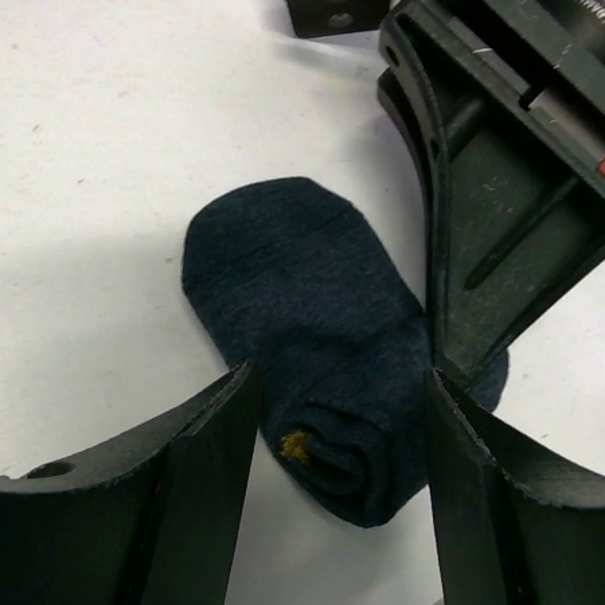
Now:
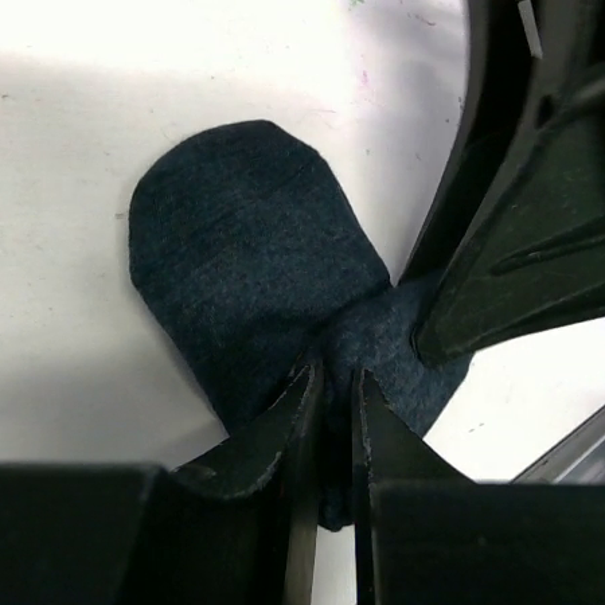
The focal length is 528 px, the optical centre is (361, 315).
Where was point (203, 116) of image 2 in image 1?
[234, 177]
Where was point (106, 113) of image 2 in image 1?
[155, 184]
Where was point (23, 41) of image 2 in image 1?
[92, 141]
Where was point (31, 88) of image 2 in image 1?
[98, 173]
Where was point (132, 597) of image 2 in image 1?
on the gripper
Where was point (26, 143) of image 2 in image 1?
[95, 212]
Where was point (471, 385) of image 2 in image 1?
[526, 396]
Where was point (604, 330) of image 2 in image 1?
out of view
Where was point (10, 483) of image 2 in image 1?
on the gripper
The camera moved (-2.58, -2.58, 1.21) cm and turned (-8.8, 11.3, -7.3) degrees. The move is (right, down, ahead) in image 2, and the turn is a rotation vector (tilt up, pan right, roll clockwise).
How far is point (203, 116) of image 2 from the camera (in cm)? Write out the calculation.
In image 1: (234, 177)
Lens distortion: small
With the camera's turn undone = (234, 177) rotated by (8.8, -11.3, 7.3) degrees = (133, 48)
Parallax in x = 133 - 203 = -70 px
Pixels from centre = 133 - 361 = -228 px
Depth = (focal length × move right - pixels from centre × move ahead) / parallax = (528 × (-2.58) - (-228) × 1.21) / (-70) = (-1362.24 - (-275.88)) / (-70) = -1086.36 / (-70) = 15.5 cm
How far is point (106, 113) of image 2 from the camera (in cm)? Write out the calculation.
In image 1: (155, 184)
Lens distortion: small
With the camera's turn undone = (155, 184) rotated by (8.8, -11.3, 7.3) degrees = (34, 37)
Parallax in y = 37 - 113 = -76 px
Pixels from centre = 37 - 315 = -278 px
Depth = (focal length × move down - pixels from centre × move ahead) / parallax = (528 × (-2.58) - (-278) × 1.21) / (-76) = (-1362.24 - (-336.38)) / (-76) = -1025.86 / (-76) = 13.5 cm
